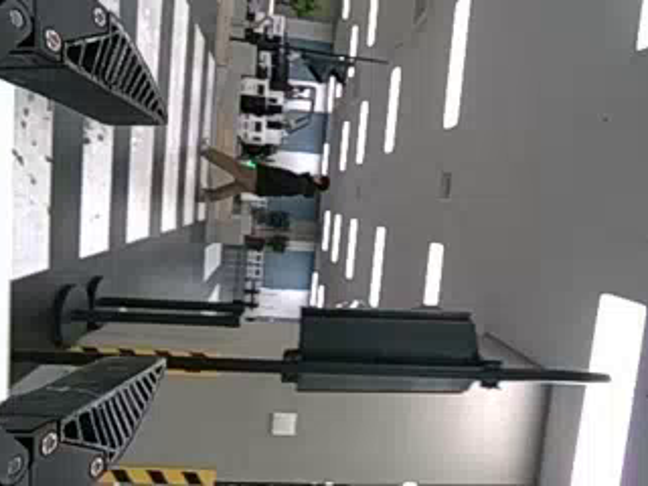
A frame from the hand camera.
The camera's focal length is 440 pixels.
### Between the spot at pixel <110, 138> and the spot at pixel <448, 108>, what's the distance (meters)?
About 3.122 m.

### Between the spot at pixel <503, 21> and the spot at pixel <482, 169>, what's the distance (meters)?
About 1.147 m.

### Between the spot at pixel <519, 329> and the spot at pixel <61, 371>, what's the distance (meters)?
About 2.699 m.

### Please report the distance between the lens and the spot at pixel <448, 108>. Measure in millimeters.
About 4333 mm.

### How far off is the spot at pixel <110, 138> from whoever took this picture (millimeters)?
About 2664 mm.

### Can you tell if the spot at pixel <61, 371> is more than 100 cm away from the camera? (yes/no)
Yes.

